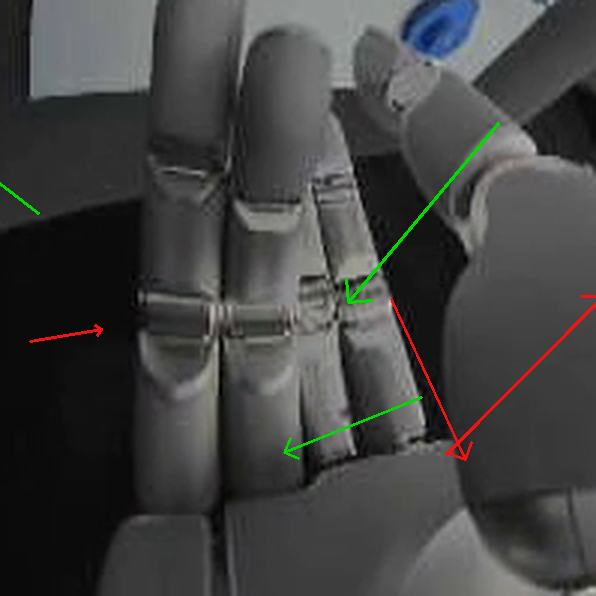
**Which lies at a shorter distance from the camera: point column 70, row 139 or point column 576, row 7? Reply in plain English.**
For point column 70, row 139 versus point column 576, row 7, closer to the camera is point column 70, row 139.

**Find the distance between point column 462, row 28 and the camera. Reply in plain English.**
The camera's distance to point column 462, row 28 comes out to 235 millimetres.

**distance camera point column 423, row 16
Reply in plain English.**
From where the picture was taken, point column 423, row 16 is about 222 millimetres away.

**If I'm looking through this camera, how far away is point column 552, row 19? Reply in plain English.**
The picture puts point column 552, row 19 at a depth of 314 millimetres.

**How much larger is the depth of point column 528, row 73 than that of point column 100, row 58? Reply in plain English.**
Along the optical axis, point column 528, row 73 is offset behind point column 100, row 58 by 273 millimetres.

